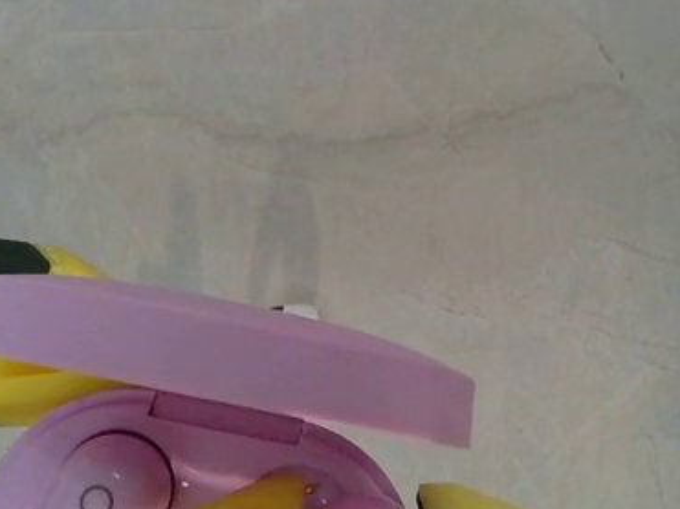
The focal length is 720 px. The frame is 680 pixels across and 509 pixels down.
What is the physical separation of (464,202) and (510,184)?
0.062 feet

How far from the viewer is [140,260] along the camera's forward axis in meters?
0.334

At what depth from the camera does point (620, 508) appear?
239mm

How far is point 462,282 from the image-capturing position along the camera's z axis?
0.906ft

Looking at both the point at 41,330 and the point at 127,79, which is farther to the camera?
the point at 127,79

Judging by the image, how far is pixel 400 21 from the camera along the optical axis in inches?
12.29

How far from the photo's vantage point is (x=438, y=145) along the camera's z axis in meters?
0.292

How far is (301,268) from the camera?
303 millimetres

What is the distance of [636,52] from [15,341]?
10.34 inches

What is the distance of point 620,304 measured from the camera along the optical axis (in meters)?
0.253

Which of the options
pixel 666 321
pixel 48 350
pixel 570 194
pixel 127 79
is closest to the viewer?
pixel 48 350

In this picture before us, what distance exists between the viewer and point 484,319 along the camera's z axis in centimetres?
27.0

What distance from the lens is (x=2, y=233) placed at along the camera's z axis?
0.370m

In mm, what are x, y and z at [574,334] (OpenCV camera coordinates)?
(84, 29, 257)

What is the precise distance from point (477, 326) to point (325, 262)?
6.9 centimetres

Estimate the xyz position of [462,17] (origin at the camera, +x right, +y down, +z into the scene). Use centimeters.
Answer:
(5.2, -10.0, 30.1)

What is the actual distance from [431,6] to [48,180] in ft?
0.683

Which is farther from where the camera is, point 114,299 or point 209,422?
point 209,422

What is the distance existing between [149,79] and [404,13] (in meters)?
0.131

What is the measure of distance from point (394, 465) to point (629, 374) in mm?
91

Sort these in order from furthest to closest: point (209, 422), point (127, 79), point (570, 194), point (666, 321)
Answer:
point (127, 79), point (570, 194), point (666, 321), point (209, 422)

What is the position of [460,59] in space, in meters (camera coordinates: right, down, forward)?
(0.050, -0.081, 0.298)

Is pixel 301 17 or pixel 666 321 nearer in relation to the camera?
pixel 666 321
